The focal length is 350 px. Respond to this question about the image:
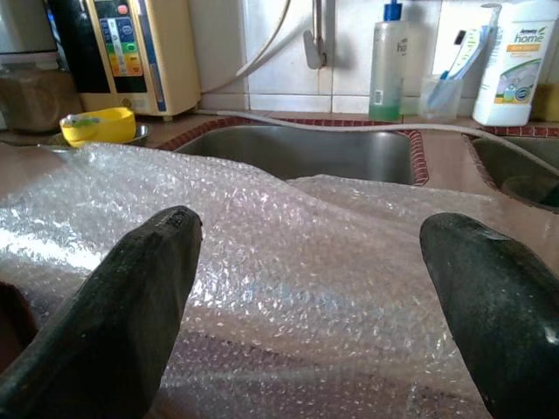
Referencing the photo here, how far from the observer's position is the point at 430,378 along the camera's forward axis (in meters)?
0.229

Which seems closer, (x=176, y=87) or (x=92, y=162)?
(x=92, y=162)

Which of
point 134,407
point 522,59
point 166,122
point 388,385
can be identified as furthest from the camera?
point 166,122

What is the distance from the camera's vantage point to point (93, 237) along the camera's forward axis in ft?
1.047

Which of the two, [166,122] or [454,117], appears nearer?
[454,117]

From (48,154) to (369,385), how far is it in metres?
0.606

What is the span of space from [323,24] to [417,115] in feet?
0.852

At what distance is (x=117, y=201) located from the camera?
14.23 inches

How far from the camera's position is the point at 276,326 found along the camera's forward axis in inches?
9.97

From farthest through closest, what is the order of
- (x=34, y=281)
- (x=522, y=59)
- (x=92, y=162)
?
(x=522, y=59) → (x=92, y=162) → (x=34, y=281)

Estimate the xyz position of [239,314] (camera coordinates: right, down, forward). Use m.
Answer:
(-0.028, 0.081, 0.262)

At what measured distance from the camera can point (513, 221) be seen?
336 mm

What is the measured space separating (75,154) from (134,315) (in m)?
0.485

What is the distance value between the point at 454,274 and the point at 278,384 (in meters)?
0.257

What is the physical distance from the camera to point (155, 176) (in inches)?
15.77

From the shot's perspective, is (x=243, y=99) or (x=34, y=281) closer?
(x=34, y=281)

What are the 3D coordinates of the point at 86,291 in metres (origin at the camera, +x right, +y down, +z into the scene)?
(-0.033, 0.015, 0.062)

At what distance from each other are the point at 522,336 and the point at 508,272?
1.2 cm

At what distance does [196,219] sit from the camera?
3.94 inches

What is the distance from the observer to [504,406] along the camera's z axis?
0.217ft

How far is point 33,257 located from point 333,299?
0.279 metres

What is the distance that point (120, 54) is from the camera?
68.3 centimetres

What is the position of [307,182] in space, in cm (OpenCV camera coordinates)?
(3.1, -2.3, 36.7)
